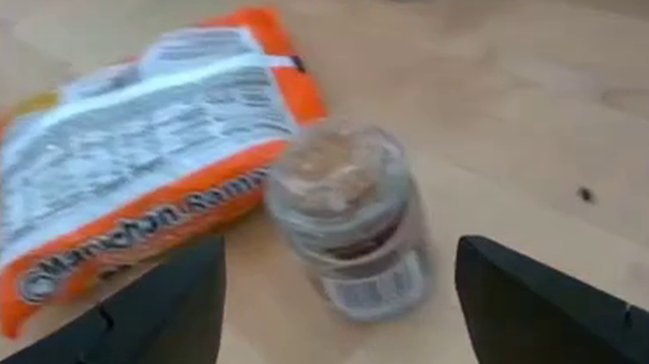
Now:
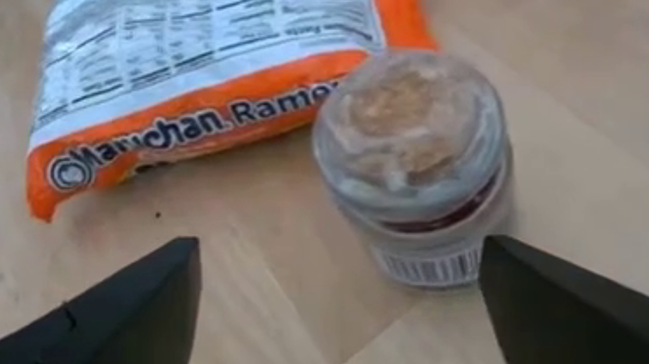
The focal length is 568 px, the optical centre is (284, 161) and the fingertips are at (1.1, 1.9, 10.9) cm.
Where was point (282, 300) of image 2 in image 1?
[254, 359]
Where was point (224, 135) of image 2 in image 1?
[180, 227]
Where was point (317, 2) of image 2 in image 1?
[241, 111]
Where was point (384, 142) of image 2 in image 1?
[323, 184]
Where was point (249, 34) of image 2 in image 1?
[191, 139]
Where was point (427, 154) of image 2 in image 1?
[356, 186]
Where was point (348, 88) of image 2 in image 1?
[289, 150]
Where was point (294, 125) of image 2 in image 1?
[240, 210]
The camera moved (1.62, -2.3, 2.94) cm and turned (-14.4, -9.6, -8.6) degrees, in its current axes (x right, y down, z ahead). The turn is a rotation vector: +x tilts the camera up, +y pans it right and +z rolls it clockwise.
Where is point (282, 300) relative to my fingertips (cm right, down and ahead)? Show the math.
In image 1: (254, 359)
Lens distortion: small
Corrected for the turn = (254, 359) rotated by (14.4, 9.6, 8.6) degrees = (331, 210)
Parallax in y = 210 - 300 = -90 px
Pixels from centre = 210 - 161 = 49 px
Depth = (focal length * move down - pixels from centre * move ahead) / parallax = (568 * (-2.3) - 49 * 2.94) / (-90) = (-1306.4 - 144.06) / (-90) = -1450.46 / (-90) = 16.1 cm
Right of the camera = (x - centre x) * depth / focal length = (282 - 284) * 16.1 / 568 = -0.1 cm
Down from the camera = (y - centre y) * depth / focal length = (300 - 161) * 16.1 / 568 = 3.9 cm
Offset = (right, down, depth) - fingertips = (-0.1, 3.9, 16.1) - (1.1, 1.9, 10.9) = (-1.2, 2.0, 5.2) cm
Between the fingers? no
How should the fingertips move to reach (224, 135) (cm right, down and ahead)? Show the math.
In image 1: (180, 227)
Lens distortion: small
Corrected for the turn = (180, 227) rotated by (14.4, 9.6, 8.6) degrees = (278, 75)
Parallax in y = 75 - 135 = -60 px
Pixels from centre = 75 - 161 = -86 px
Depth = (focal length * move down - pixels from centre * move ahead) / parallax = (568 * (-2.3) - (-86) * 2.94) / (-60) = (-1306.4 - (-252.84)) / (-60) = -1053.56 / (-60) = 17.6 cm
Right of the camera = (x - centre x) * depth / focal length = (224 - 284) * 17.6 / 568 = -1.9 cm
Down from the camera = (y - centre y) * depth / focal length = (135 - 161) * 17.6 / 568 = -0.8 cm
Offset = (right, down, depth) - fingertips = (-1.9, -0.8, 17.6) - (1.1, 1.9, 10.9) = (-3.0, -2.7, 6.7) cm
Between the fingers? no
